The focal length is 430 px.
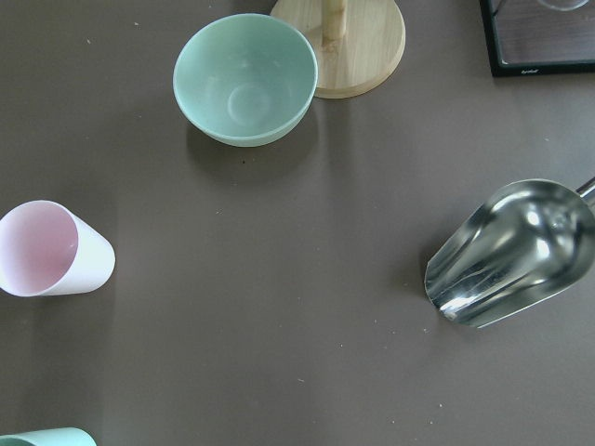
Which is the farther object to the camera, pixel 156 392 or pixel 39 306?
pixel 39 306

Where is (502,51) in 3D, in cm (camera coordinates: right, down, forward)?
(21.1, -17.7, 44.5)

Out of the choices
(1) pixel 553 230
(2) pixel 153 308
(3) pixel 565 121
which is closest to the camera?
(1) pixel 553 230

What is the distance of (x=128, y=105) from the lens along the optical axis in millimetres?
460

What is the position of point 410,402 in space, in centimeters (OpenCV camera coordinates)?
(9.6, 15.6, 37.1)

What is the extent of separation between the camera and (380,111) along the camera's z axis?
443mm

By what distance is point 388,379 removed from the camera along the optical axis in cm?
37.6

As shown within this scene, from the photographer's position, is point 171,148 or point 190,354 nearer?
point 190,354

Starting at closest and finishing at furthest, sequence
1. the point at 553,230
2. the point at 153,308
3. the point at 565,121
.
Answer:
the point at 553,230, the point at 153,308, the point at 565,121

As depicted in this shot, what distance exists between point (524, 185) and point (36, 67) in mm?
520

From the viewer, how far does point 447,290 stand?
1.249ft

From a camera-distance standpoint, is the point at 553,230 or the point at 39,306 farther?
the point at 39,306

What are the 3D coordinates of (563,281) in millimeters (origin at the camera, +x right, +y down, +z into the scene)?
(221, 50, 357)

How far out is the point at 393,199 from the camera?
0.418m

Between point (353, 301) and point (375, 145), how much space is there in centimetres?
15.7

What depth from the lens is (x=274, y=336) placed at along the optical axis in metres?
0.391

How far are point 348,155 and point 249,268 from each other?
149mm

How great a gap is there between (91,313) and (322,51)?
1.141 ft

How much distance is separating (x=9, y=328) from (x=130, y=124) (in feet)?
0.758

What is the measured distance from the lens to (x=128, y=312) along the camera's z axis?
40.3 cm

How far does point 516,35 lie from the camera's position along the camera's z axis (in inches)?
17.72

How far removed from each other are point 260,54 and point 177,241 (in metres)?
0.206

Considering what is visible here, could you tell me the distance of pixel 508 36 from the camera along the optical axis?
0.450 m
